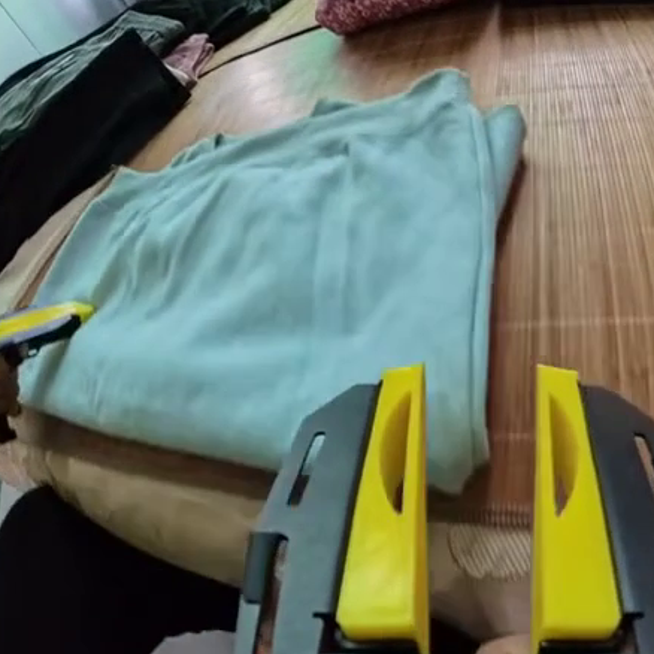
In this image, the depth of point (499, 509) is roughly 20.3 cm.
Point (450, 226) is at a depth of 29.3 cm.
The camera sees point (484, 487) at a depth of 21.5 cm.
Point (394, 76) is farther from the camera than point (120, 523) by 12.6 cm.
